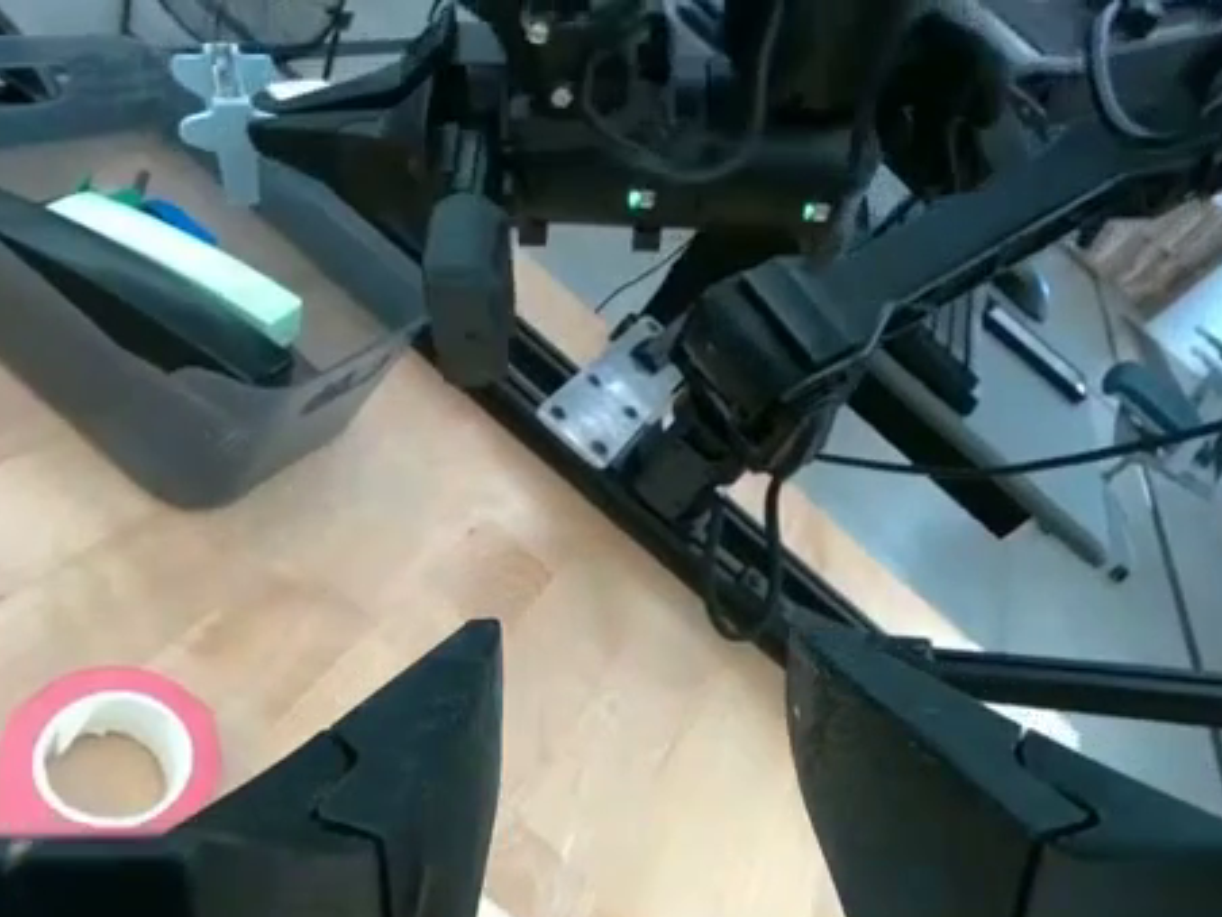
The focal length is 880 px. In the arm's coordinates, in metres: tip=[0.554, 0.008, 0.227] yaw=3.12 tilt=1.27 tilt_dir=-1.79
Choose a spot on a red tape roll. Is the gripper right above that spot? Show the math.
Red tape roll: pixel (106, 753)
Going straight down, the gripper lands: below the image
Error right in the image ≈ -0.047 m
Error up in the image ≈ 0.084 m
Image right, in the arm's axes = (cos(yaw), sin(yaw)) = (cos(3.12), sin(3.12)) = (-1.000, 0.022)
Image up, in the arm's axes = (-sin(yaw), cos(yaw)) = (-0.022, -1.000)
Move = error right · image right + error up · image up = -0.047 · (-1.000, 0.022) + 0.084 · (-0.022, -1.000) = (0.045, -0.085) m
Target = tip + move = (0.554, 0.008) + (0.045, -0.085) = (0.599, -0.077) m
Distance to move = √(0.045² + (-0.085)²) = 0.096 m
Lined up (within 0.02 m)? 0.096 ≥ 0.02, so no
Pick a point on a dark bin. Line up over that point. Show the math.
Dark bin: pixel (201, 444)
Going straight down, the gripper lands: below the image
Error right in the image ≈ -0.061 m
Error up in the image ≈ 0.193 m
Image right, in the arm's axes = (cos(yaw), sin(yaw)) = (cos(3.12), sin(3.12)) = (-1.000, 0.022)
Image up, in the arm's axes = (-sin(yaw), cos(yaw)) = (-0.022, -1.000)
Move = error right · image right + error up · image up = -0.061 · (-1.000, 0.022) + 0.193 · (-0.022, -1.000) = (0.057, -0.194) m
Target = tip + move = (0.554, 0.008) + (0.057, -0.194) = (0.611, -0.186) m
Distance to move = √(0.057² + (-0.194)²) = 0.202 m
Lined up before moving (within 0.02 m)? 0.202 ≥ 0.02, so no
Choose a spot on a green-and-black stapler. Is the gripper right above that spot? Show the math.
Green-and-black stapler: pixel (163, 271)
Going straight down, the gripper lands: below the image
Error right in the image ≈ -0.103 m
Error up in the image ≈ 0.253 m
Image right, in the arm's axes = (cos(yaw), sin(yaw)) = (cos(3.12), sin(3.12)) = (-1.000, 0.022)
Image up, in the arm's axes = (-sin(yaw), cos(yaw)) = (-0.022, -1.000)
Move = error right · image right + error up · image up = -0.103 · (-1.000, 0.022) + 0.253 · (-0.022, -1.000) = (0.097, -0.255) m
Target = tip + move = (0.554, 0.008) + (0.097, -0.255) = (0.651, -0.247) m
Distance to move = √(0.097² + (-0.255)²) = 0.273 m
Lined up (within 0.02 m)? 0.273 ≥ 0.02, so no
